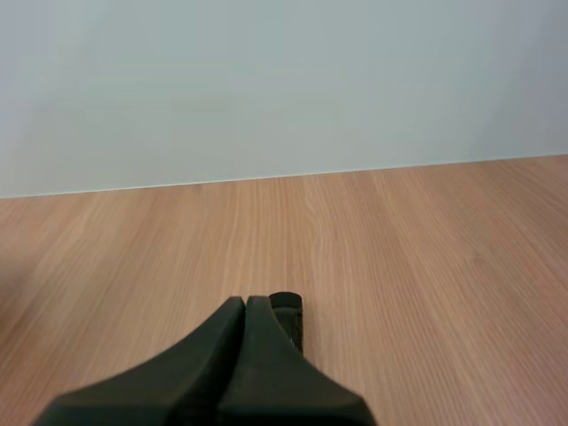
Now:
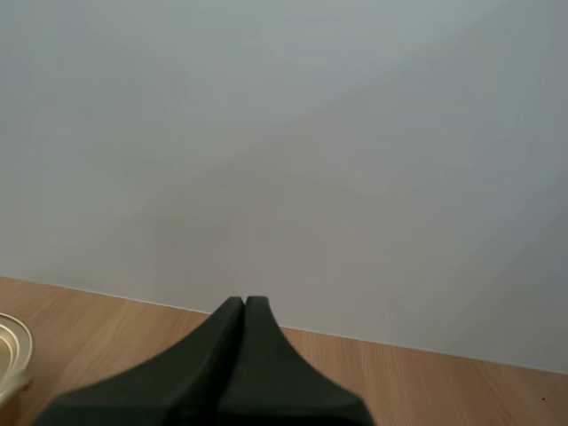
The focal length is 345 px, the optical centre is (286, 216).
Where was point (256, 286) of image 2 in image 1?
[235, 133]
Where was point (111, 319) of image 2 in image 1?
[81, 212]
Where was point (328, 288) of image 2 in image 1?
[320, 113]
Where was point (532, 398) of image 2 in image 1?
out of view
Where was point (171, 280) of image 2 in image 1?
[136, 154]
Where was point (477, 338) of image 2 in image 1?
[507, 132]
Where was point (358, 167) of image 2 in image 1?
out of view
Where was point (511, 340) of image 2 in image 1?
[548, 124]
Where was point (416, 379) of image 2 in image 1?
[443, 190]
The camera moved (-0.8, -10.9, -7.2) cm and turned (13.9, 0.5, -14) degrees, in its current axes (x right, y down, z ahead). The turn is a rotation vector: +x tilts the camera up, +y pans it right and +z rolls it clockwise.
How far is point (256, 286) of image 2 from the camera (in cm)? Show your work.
Match in image 1: (235, 133)
Lens distortion: small
Without the rotation = (235, 133) rotated by (-13.9, -0.5, 14) degrees = (245, 208)
Parallax in y = 208 − 286 = -78 px
Pixels from centre = 208 − 216 = -8 px
Depth = (focal length × move down − pixels from centre × move ahead) / parallax = (345 × (-10.9) − (-8) × (-7.2)) / (-78) = (-3760.5 − 57.6) / (-78) = -3818.1 / (-78) = 48.9 cm
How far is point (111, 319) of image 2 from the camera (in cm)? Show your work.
Match in image 1: (81, 212)
Lens distortion: small
Without the rotation = (81, 212) rotated by (-13.9, -0.5, 14) degrees = (72, 245)
Parallax in y = 245 − 319 = -74 px
Pixels from centre = 245 − 216 = 29 px
Depth = (focal length × move down − pixels from centre × move ahead) / parallax = (345 × (-10.9) − 29 × (-7.2)) / (-74) = (-3760.5 − (-208.8)) / (-74) = -3551.7 / (-74) = 48.0 cm
